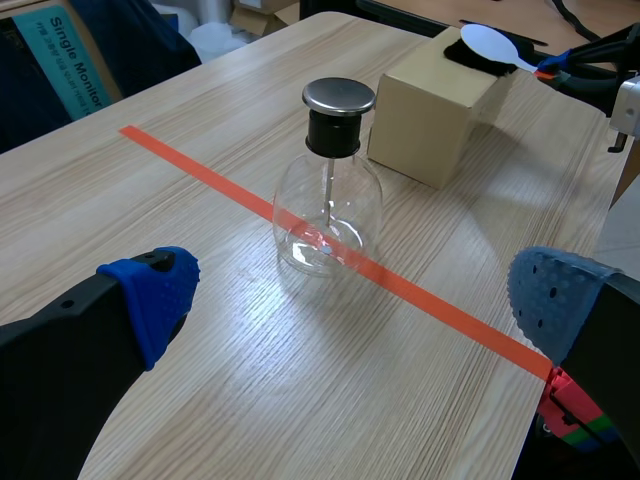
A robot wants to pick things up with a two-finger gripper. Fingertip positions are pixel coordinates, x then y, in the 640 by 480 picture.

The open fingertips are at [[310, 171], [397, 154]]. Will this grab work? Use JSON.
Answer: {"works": false, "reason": "slips"}

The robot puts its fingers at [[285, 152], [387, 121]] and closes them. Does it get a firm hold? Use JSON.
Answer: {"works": true}

